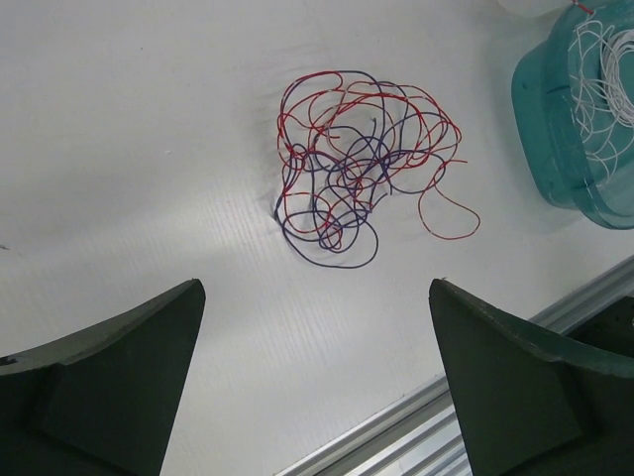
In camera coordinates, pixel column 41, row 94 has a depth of 11.3 inches.
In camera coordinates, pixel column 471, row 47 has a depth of 16.7 inches.
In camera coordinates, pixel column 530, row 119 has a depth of 16.8 inches.
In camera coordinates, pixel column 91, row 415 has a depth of 3.2 inches.
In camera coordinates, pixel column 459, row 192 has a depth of 16.8 inches.
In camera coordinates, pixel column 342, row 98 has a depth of 14.6 inches.
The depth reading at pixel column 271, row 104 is 13.7 inches.
